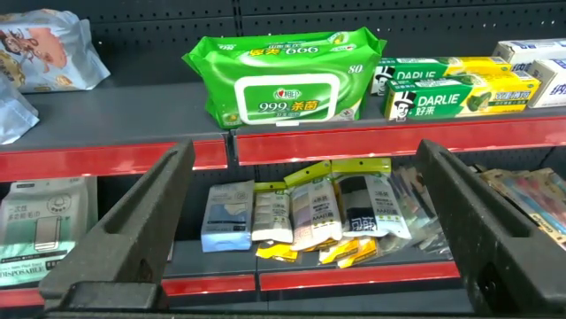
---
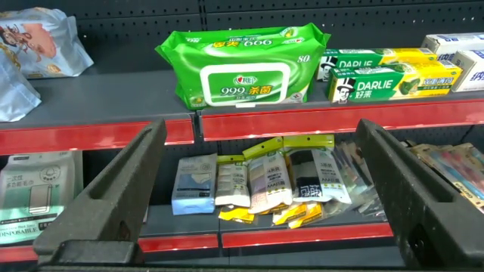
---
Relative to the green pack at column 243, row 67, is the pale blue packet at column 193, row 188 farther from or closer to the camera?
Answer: farther
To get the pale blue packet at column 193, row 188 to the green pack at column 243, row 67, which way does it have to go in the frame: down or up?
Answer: up
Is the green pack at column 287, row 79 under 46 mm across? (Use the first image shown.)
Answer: no
